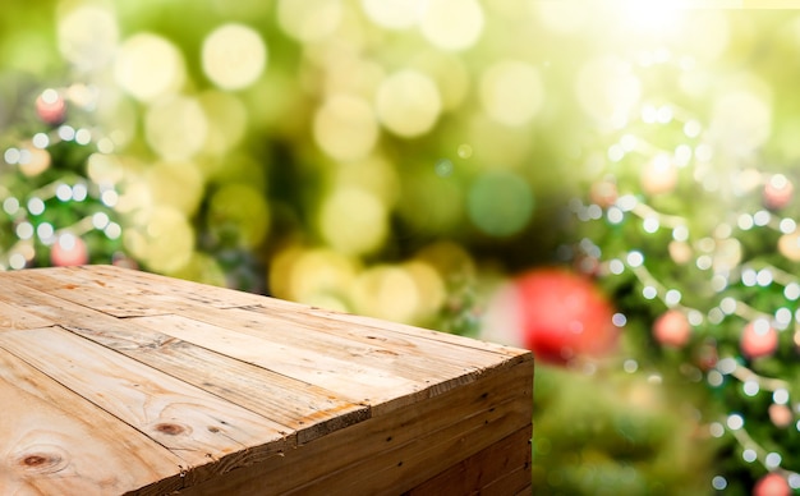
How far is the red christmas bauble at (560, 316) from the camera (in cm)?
212.3
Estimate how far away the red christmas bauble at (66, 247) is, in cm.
254.5
